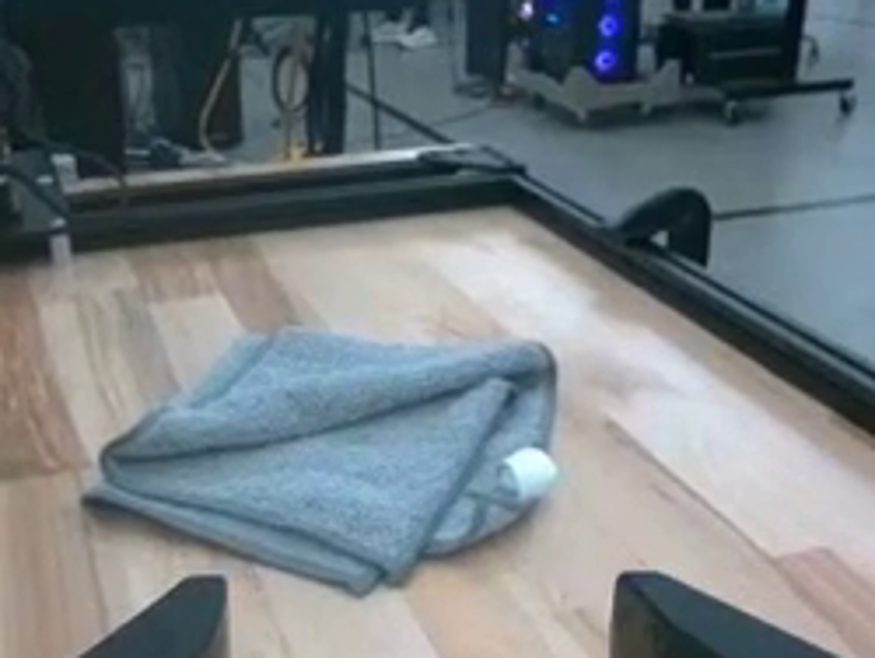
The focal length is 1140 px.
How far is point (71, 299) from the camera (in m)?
0.66
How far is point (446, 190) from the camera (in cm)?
79.1
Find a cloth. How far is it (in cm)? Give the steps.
Location: (320, 460)
Opposite edges: (109, 448), (497, 472)
Apparent span = √((497 − 109)² + (472 − 448)²) = 389 px
Physical span ≈ 15.2 cm
Distance = focal length × physical span ÷ apparent span = 1140 × 15.2 ÷ 389 = 44.5 cm
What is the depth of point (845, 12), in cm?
543.4
